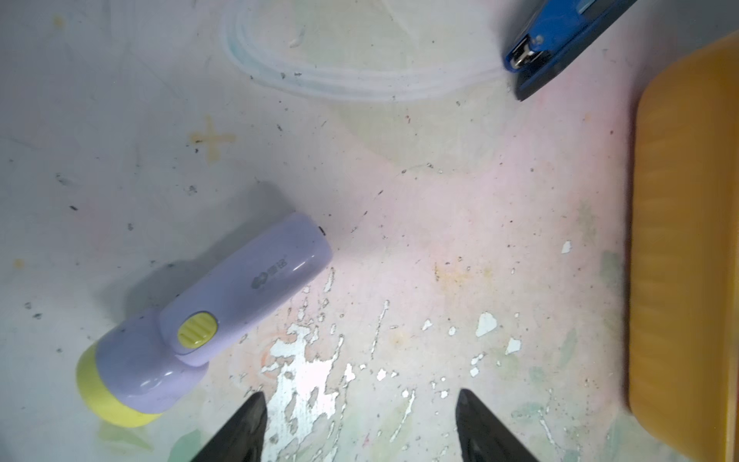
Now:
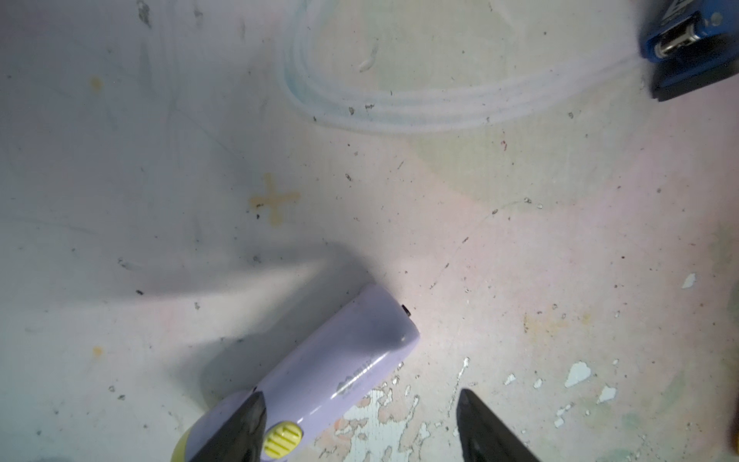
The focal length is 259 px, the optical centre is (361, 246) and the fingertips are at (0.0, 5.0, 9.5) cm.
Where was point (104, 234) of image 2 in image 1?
[45, 148]
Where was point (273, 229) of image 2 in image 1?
[210, 164]
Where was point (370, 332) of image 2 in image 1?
[288, 242]
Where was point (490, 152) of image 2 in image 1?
[397, 123]
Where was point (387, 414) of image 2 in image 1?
[314, 353]
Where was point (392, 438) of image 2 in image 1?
[319, 379]
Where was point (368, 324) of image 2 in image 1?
[287, 237]
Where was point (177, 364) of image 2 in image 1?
[103, 284]
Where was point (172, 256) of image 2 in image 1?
[111, 178]
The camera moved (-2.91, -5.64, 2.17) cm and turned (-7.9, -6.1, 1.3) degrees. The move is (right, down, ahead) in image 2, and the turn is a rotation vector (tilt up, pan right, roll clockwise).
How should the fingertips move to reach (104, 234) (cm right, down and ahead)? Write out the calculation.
Match in image 1: (45, 148)
Lens distortion: small
Corrected for the turn = (45, 148) rotated by (7.9, 6.1, -1.3) degrees = (89, 126)
Disparity in y = 126 - 234 = -108 px
Pixels from centre = 126 - 246 = -120 px
Depth = (focal length · move down - pixels from centre · move ahead) / disparity = (259 · (-5.64) - (-120) · 2.17) / (-108) = (-1460.76 - (-260.4)) / (-108) = -1200.36 / (-108) = 11.1 cm
Right of the camera = (x - centre x) · depth / focal length = (104 - 361) · 11.1 / 259 = -11.0 cm
Down from the camera = (y - centre y) · depth / focal length = (234 - 246) · 11.1 / 259 = -0.5 cm
Offset = (right, down, depth) - fingertips = (-11.0, -0.5, 11.1) - (0.0, 5.0, 9.5) = (-11.0, -5.5, 1.6) cm
If I closed now, would that point be between the fingertips? no
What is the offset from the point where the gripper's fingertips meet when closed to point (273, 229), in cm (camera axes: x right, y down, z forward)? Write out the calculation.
Match in image 1: (210, 164)
Lens distortion: small
Corrected for the turn = (210, 164) rotated by (7.9, 6.1, -1.3) degrees = (236, 132)
Disparity in y = 132 - 229 = -97 px
Pixels from centre = 132 - 246 = -114 px
Depth = (focal length · move down - pixels from centre · move ahead) / disparity = (259 · (-5.64) - (-114) · 2.17) / (-97) = (-1460.76 - (-247.38)) / (-97) = -1213.38 / (-97) = 12.5 cm
Right of the camera = (x - centre x) · depth / focal length = (273 - 361) · 12.5 / 259 = -4.2 cm
Down from the camera = (y - centre y) · depth / focal length = (229 - 246) · 12.5 / 259 = -0.8 cm
Offset = (right, down, depth) - fingertips = (-4.2, -0.8, 12.5) - (0.0, 5.0, 9.5) = (-4.2, -5.8, 3.0) cm
If I closed now, would that point be between the fingertips? no
